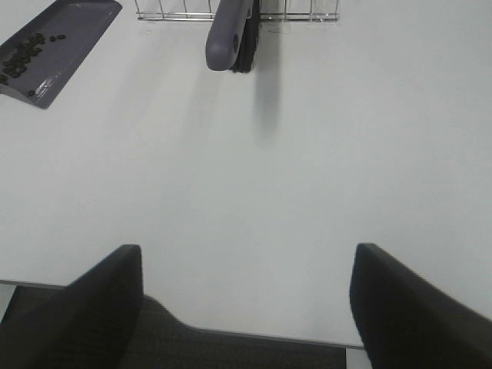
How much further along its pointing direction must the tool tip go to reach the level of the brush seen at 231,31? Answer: 26.5 centimetres
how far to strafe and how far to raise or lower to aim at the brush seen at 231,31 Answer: 0.7 centimetres left, 6.6 centimetres up
